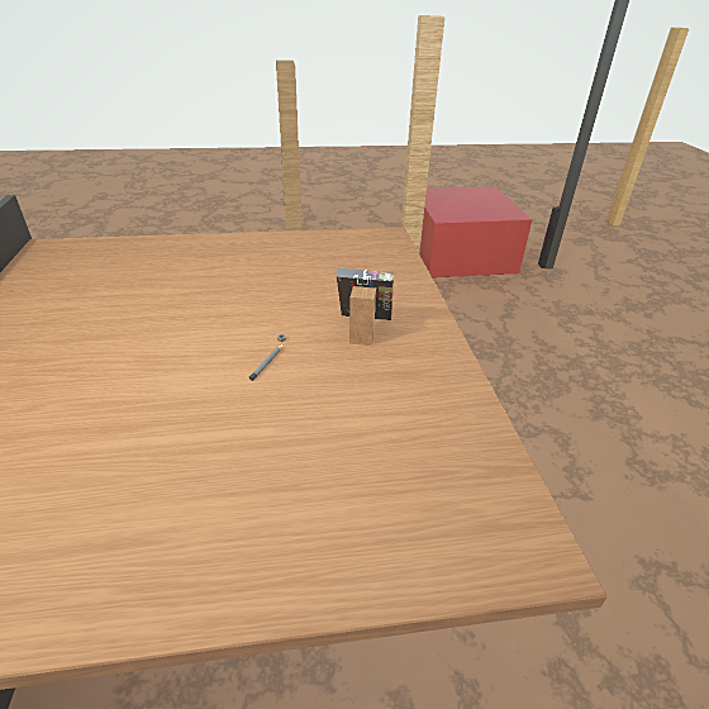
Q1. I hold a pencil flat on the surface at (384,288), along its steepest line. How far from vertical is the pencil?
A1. around 28 deg

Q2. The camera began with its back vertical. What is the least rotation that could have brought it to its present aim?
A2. around 37 deg

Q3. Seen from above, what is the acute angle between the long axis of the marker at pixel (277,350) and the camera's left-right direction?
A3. around 68 deg

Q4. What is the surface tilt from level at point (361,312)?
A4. around 90 deg

